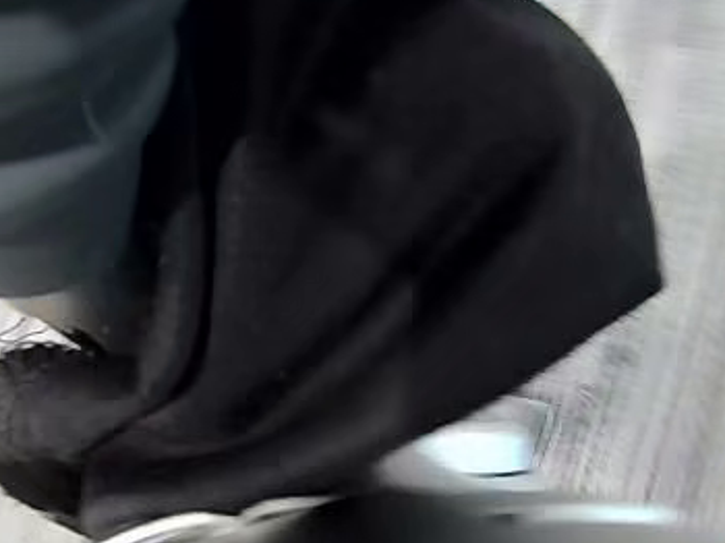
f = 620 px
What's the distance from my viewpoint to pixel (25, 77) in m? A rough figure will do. Approx. 0.06 m
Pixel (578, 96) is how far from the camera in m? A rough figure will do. Approx. 0.09 m
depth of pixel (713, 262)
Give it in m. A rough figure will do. Approx. 0.62 m
